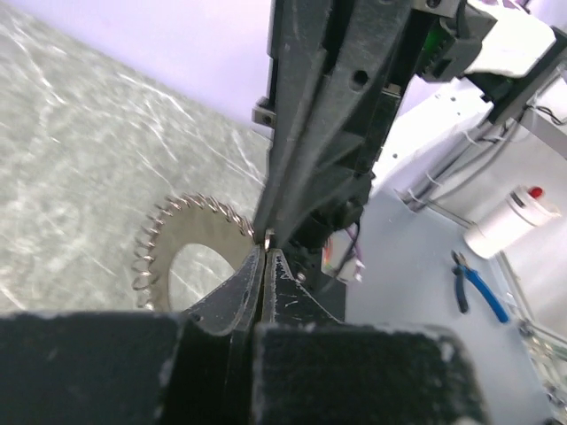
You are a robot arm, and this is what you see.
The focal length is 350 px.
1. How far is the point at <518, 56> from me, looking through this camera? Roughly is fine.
It's 36 centimetres away.
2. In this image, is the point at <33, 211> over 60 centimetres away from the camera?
No.
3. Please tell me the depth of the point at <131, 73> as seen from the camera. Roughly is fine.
Approximately 63 centimetres.
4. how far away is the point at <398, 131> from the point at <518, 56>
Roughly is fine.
Just about 14 centimetres.
